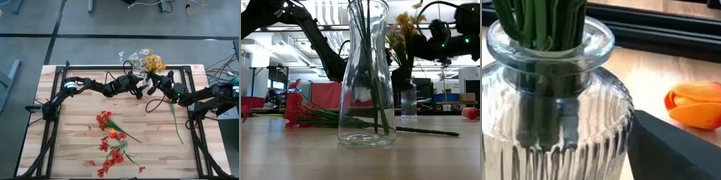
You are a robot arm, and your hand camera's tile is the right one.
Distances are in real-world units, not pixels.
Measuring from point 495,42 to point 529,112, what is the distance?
0.067ft

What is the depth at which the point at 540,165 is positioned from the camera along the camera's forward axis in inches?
3.68

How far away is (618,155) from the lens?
0.349 ft

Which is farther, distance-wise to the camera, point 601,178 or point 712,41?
point 712,41

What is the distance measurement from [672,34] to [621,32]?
0.05 metres

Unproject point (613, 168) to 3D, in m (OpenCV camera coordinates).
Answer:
(0.003, 0.023, 0.107)

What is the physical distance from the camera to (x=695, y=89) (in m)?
0.28

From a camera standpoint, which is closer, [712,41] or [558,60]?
[558,60]

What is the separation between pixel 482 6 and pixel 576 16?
35.3cm

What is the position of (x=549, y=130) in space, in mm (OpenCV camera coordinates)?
(-14, 11, 92)

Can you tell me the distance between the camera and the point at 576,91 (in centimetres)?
9.5

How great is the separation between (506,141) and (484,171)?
0.62 inches

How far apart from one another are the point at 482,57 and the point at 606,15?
0.547ft

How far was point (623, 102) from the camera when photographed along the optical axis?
0.10 m

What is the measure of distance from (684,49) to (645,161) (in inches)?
11.98

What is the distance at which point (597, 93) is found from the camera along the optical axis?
0.10 m

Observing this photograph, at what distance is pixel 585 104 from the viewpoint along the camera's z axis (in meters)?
0.10

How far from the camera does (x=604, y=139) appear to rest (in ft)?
0.32

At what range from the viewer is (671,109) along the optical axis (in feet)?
0.92

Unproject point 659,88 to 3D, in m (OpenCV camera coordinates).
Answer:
(0.049, -0.002, 0.333)

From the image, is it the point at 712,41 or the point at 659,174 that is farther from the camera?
the point at 712,41
